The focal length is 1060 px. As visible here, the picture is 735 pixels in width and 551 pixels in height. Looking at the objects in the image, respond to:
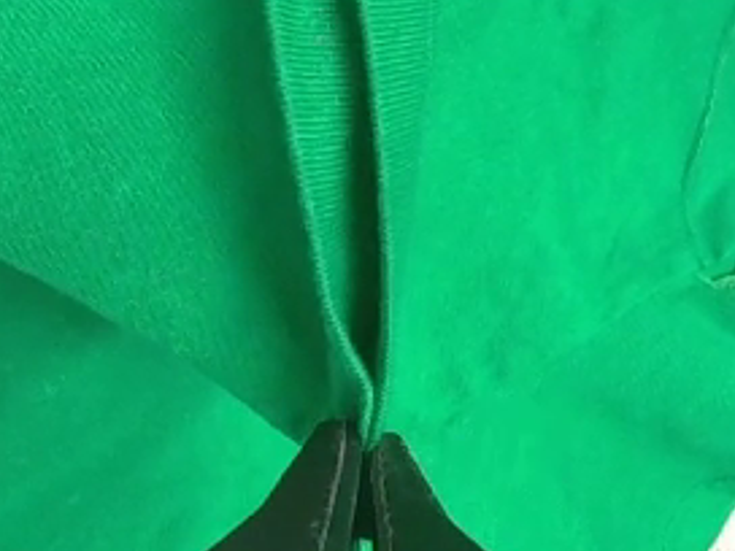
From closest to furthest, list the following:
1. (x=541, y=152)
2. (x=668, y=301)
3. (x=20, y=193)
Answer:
(x=20, y=193) < (x=541, y=152) < (x=668, y=301)

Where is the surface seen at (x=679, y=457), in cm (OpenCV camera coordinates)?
(8.4, 4.9, 28.3)

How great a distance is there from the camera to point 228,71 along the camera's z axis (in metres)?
0.14

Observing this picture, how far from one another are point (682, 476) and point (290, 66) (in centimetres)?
19.9

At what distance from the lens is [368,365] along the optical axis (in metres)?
0.15

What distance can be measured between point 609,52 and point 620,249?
1.87 inches

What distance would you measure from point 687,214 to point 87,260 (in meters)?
0.16

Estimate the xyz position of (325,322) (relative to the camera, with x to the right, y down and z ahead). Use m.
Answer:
(-0.006, 0.007, 0.146)

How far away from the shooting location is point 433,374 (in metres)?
0.23

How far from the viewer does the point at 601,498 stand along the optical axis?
28.1 centimetres

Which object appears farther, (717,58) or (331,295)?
(717,58)

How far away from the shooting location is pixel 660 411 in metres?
0.27

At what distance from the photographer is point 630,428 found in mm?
270

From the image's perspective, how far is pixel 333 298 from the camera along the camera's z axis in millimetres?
147

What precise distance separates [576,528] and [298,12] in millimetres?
187

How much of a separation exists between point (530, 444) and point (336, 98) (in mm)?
139

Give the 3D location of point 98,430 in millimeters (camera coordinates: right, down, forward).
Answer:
(-47, 27, 185)

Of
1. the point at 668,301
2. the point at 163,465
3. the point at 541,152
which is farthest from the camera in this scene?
the point at 668,301

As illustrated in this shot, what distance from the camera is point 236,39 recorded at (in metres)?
0.14

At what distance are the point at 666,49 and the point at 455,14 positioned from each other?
0.06 meters

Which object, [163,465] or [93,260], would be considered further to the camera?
[163,465]

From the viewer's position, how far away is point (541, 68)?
8.24 inches

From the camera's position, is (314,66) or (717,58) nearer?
(314,66)
